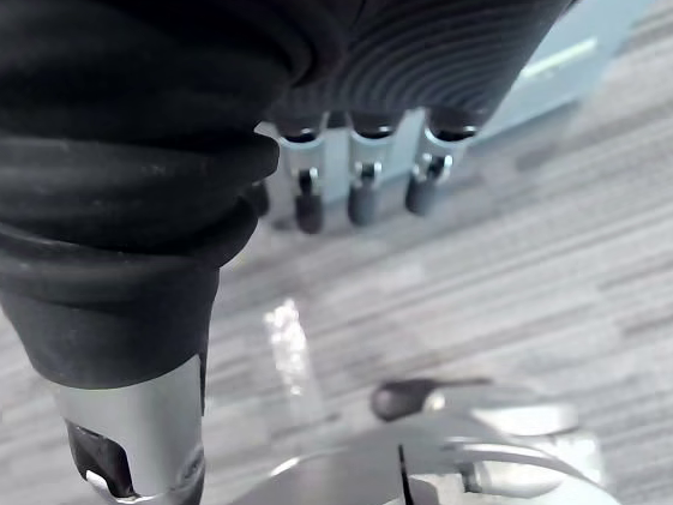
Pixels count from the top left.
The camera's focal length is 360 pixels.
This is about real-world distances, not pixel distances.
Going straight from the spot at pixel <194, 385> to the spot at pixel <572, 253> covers 626 millimeters.
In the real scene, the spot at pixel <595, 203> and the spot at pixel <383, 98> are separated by 631 millimeters, point to point.
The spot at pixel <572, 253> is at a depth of 562 millimeters.
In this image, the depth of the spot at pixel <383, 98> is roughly 82 millimeters.
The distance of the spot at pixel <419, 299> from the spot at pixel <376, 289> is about 74 millimeters.
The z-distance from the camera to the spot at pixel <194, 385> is 78 millimeters.
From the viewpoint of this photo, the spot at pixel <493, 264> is 584 millimeters away.
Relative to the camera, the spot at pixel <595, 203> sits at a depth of 570 millimeters.
